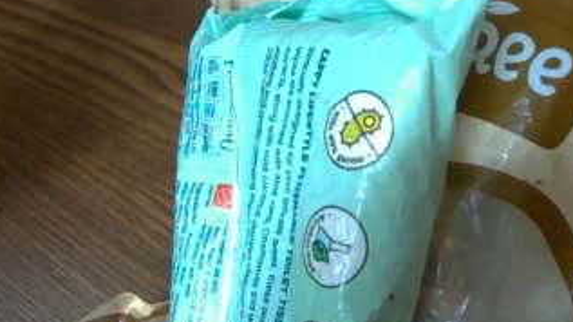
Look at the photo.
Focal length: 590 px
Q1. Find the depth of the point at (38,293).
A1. It's about 0.249 meters away.

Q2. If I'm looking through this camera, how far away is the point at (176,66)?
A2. Somewhere near 0.221 meters.

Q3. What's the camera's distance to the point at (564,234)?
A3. Approximately 0.110 meters.

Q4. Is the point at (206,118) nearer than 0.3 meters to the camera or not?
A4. Yes

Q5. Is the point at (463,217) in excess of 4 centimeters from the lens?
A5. Yes

